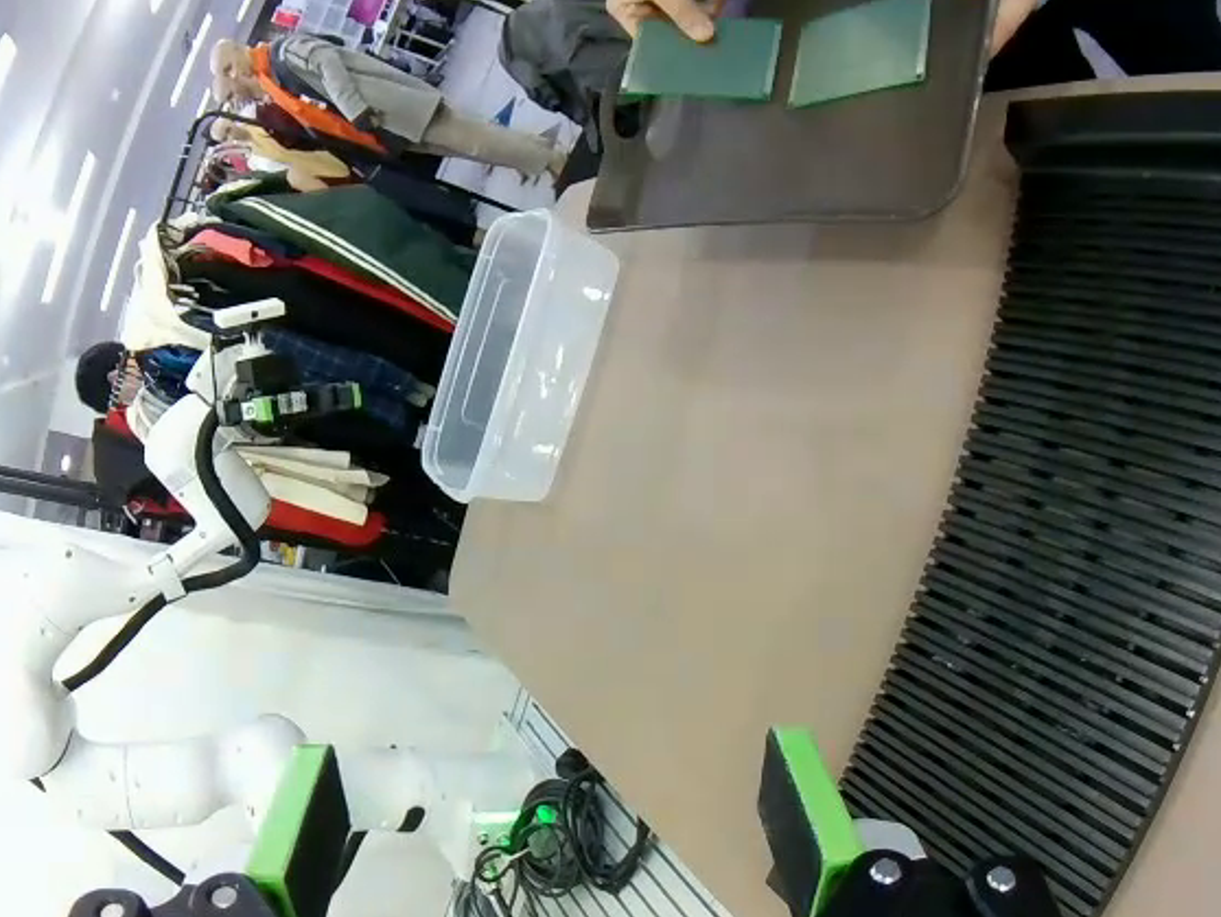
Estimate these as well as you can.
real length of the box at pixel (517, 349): 0.301 meters
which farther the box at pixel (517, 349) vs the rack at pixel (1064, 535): the box
